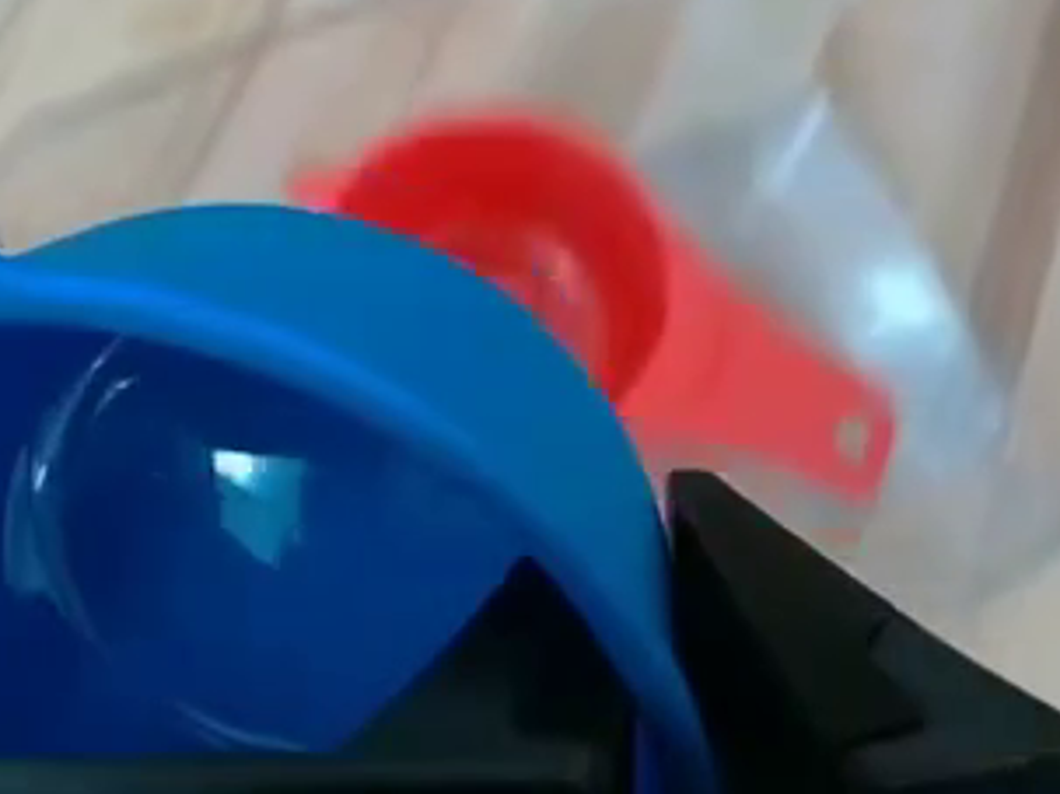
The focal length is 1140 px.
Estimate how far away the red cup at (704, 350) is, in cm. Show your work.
Actual size ≈ 13.8 cm
Edges: (397, 136), (879, 472)
Size in pixels = √((879 − 397)² + (472 − 136)²) = 588 px
Distance from the camera = focal length × actual size / size in pixels = 1140 × 13.8 / 588 = 26.8 cm
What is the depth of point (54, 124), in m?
0.325
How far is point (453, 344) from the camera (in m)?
0.084
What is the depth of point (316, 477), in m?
0.122
